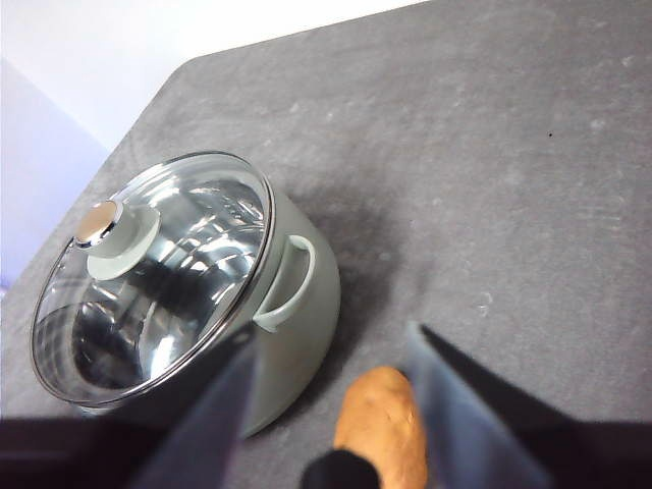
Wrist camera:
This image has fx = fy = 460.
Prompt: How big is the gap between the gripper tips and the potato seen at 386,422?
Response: 19.9 centimetres.

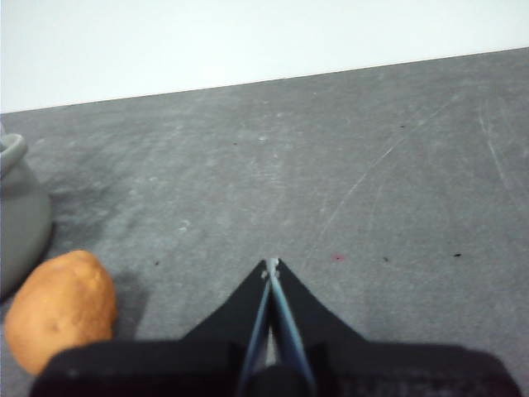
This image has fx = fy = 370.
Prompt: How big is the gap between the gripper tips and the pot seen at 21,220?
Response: 27.7 centimetres.

